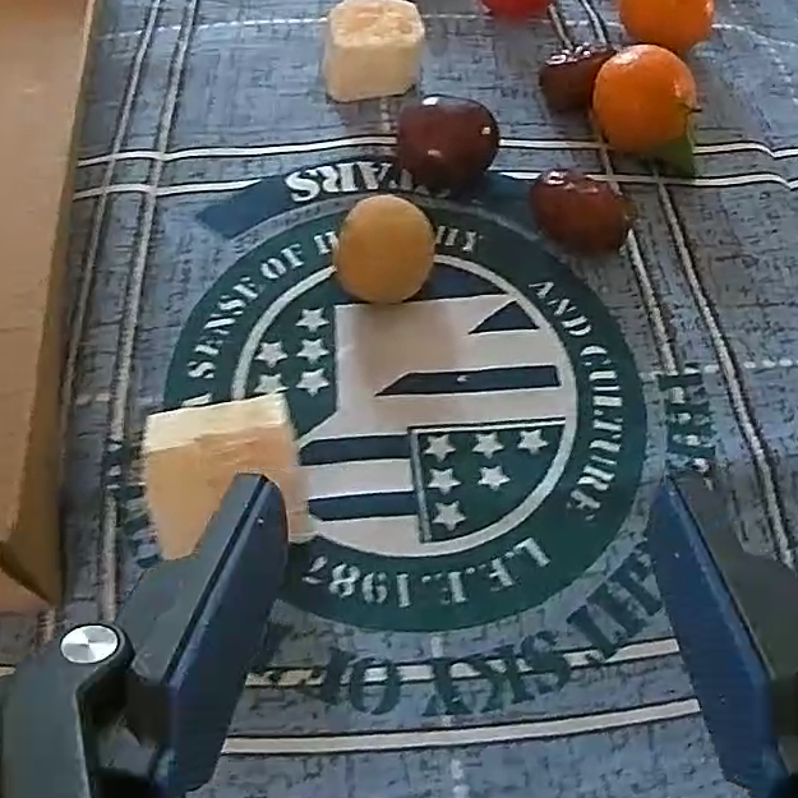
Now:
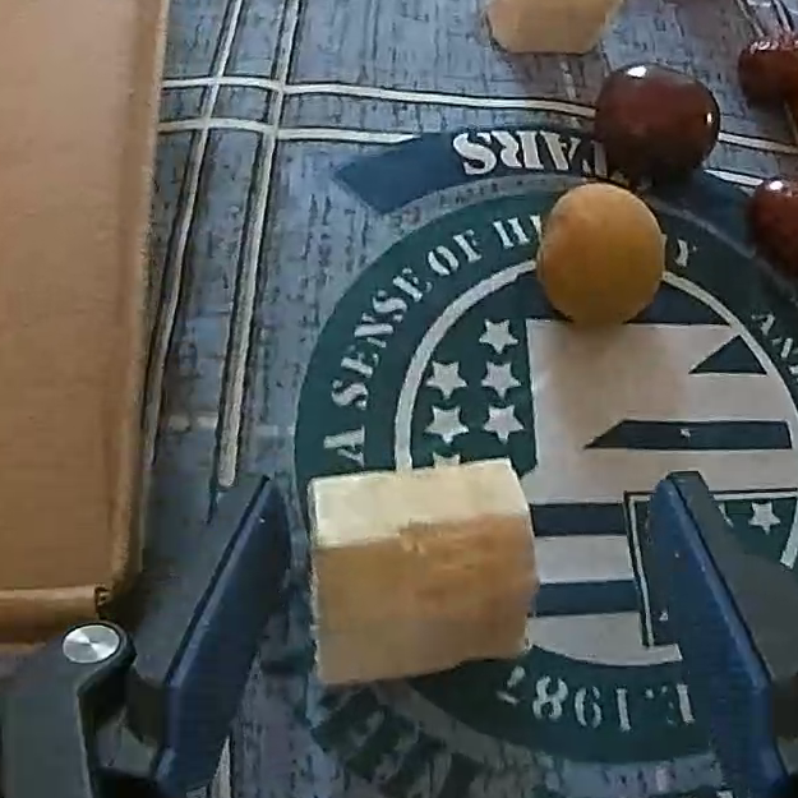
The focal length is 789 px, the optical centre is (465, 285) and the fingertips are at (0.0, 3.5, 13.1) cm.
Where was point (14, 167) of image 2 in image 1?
out of view
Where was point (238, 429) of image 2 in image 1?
[124, 401]
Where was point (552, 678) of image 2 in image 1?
[346, 566]
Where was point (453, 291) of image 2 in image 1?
[280, 290]
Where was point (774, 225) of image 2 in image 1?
[549, 210]
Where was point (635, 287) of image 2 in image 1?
[407, 273]
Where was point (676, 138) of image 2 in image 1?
[457, 152]
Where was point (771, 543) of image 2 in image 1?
[538, 461]
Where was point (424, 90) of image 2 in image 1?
[267, 143]
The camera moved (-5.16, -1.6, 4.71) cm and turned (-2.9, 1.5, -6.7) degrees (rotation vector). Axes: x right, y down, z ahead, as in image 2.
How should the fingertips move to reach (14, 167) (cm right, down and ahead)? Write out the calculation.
Match in image 1: out of view, so can't triangulate
Depth: about 14.9 cm
Right of the camera: about -9.7 cm
Down from the camera: about -2.5 cm
Offset = (right, down, depth) - fingertips = (-9.7, -2.5, 14.9) - (0.0, 3.5, 13.1) = (-9.7, -6.0, 1.8) cm
Between the fingers? no
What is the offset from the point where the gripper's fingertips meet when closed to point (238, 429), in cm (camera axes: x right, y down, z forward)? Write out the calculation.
Match in image 1: (124, 401)
Lens distortion: too large to triangulate
Depth: about 13.3 cm
Right of the camera: about -4.0 cm
Down from the camera: about 2.5 cm
Offset = (right, down, depth) - fingertips = (-4.0, 2.5, 13.3) - (0.0, 3.5, 13.1) = (-4.0, -1.0, 0.2) cm
Between the fingers? maybe
